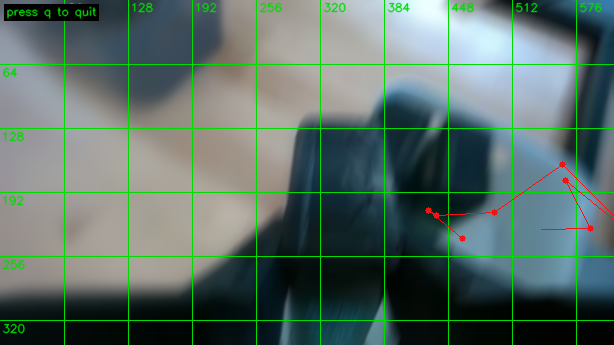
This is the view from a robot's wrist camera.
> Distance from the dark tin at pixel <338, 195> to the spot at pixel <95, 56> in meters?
0.232 meters.
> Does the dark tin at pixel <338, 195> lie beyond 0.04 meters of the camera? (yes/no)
Yes.
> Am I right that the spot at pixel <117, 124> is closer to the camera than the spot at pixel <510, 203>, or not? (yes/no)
No.
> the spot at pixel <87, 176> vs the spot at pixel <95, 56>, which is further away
The spot at pixel <87, 176>.
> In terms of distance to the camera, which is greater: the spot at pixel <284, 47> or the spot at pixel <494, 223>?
The spot at pixel <284, 47>.
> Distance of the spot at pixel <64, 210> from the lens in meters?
0.245 meters.
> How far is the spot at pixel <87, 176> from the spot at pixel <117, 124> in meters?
0.055 meters.
